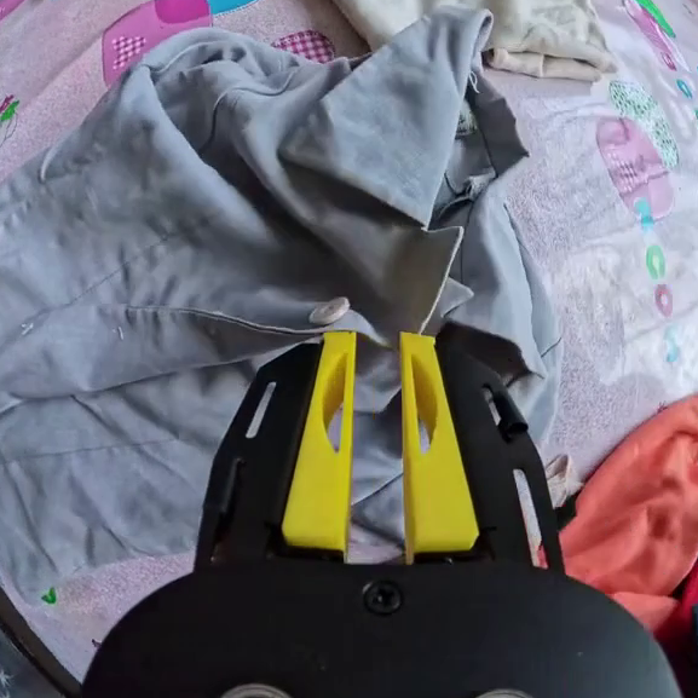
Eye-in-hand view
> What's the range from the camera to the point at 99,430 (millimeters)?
241 mm
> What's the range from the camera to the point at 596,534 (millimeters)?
249 mm
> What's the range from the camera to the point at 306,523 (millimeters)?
63 mm
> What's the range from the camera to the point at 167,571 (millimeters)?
260 mm
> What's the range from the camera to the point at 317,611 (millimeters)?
44 mm
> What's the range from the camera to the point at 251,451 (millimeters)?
76 mm
